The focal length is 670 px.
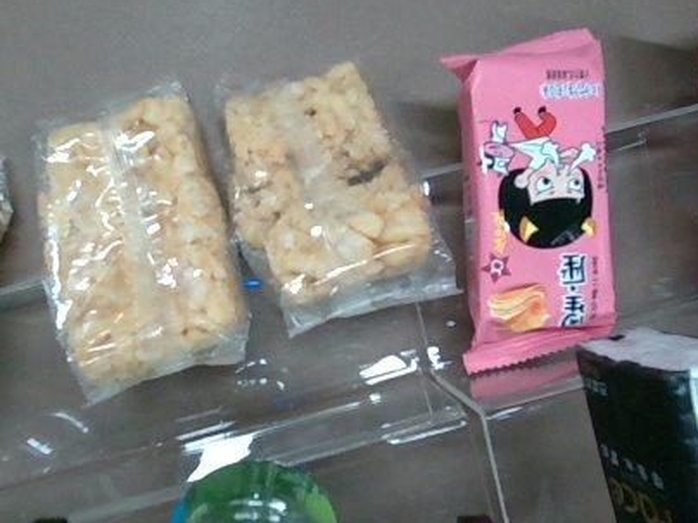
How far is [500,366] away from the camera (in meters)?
0.243

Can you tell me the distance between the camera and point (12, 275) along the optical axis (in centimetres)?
27.4

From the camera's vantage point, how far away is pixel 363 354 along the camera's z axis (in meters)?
0.288

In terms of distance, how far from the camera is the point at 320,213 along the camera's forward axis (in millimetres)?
244

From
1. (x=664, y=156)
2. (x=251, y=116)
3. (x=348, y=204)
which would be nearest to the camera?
(x=348, y=204)

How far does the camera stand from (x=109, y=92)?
0.287 meters

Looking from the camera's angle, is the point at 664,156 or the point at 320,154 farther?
the point at 664,156

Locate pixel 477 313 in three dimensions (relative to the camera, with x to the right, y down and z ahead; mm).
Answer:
(45, 18, 237)

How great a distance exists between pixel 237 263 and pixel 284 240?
0.025 meters

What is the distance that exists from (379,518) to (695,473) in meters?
0.156

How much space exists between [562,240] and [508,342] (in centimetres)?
4.1

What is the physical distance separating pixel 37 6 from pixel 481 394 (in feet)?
0.810

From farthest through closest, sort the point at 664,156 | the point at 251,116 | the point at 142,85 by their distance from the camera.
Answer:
the point at 664,156
the point at 142,85
the point at 251,116

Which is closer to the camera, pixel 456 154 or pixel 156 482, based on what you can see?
pixel 156 482

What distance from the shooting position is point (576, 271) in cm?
23.6

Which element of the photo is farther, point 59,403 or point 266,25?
point 266,25

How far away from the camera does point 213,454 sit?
0.280 meters

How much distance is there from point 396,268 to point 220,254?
0.064 meters

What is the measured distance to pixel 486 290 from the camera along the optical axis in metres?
0.234

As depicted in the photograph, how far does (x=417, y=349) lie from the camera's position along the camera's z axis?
0.290 m

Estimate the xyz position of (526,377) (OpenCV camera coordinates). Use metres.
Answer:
(0.065, 0.043, 0.245)

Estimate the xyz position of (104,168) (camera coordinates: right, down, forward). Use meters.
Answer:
(-0.095, -0.036, 0.255)

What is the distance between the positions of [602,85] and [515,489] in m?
0.170
